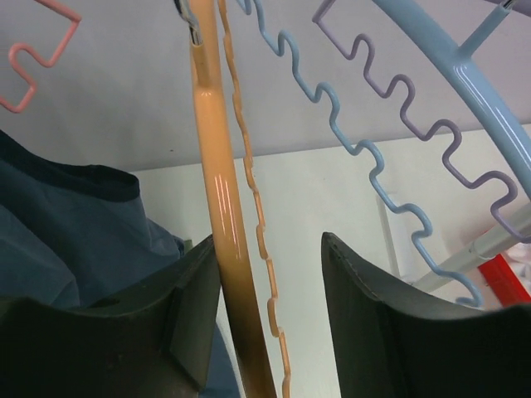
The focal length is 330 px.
(1) Which side should I shove the fabric seen at 80,240 from, right or left, so it slides out of the frame across the more distant side edge? Answer in JSON.
Solution: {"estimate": "left"}
(2) Suppose a sheet of paper hides the photo's left half. Would most of the fabric seen at 80,240 be hidden? Answer in JSON.
Solution: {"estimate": "yes"}
